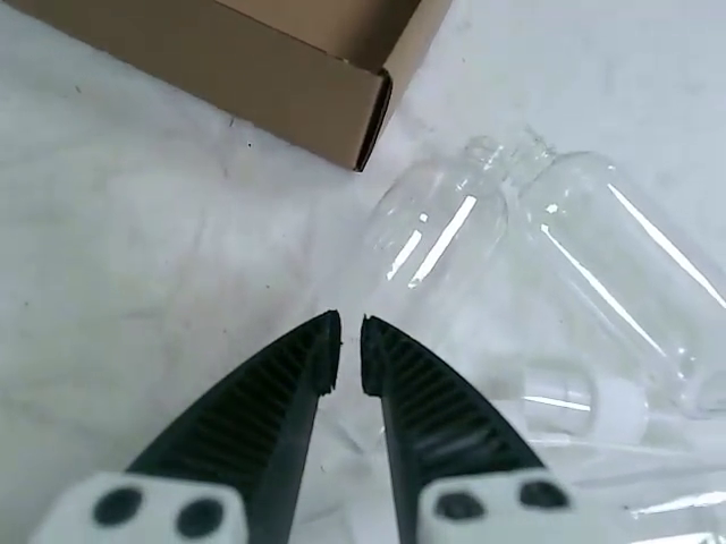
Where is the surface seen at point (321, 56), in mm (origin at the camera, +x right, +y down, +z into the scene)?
(-15, -64, 152)

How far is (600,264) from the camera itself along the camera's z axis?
214 mm

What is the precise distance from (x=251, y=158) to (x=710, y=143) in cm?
23.2

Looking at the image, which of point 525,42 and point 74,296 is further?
point 525,42

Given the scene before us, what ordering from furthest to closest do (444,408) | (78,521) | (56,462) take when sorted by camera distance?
(56,462)
(444,408)
(78,521)

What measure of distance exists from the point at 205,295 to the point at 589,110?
20.1cm

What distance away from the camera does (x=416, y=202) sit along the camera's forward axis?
8.05 inches

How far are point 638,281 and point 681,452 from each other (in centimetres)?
6.8

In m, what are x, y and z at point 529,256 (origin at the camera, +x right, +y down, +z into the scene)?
(0.063, -0.006, 0.207)

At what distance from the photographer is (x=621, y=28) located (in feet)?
0.93

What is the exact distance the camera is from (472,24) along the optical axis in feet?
0.82

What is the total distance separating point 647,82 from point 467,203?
142 millimetres

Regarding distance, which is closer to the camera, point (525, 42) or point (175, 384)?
point (175, 384)

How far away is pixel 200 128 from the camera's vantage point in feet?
0.64

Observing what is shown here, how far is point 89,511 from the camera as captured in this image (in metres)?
0.07

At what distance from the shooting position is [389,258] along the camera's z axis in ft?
0.63

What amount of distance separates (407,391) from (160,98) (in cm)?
15.7

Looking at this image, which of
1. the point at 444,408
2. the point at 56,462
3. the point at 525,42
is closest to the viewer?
the point at 444,408

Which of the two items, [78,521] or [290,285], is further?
[290,285]

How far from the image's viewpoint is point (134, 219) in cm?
17.8

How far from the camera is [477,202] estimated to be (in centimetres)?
21.1

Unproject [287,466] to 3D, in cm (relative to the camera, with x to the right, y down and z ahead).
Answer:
(-1.6, 3.7, 9.9)

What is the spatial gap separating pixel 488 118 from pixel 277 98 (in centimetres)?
10.1
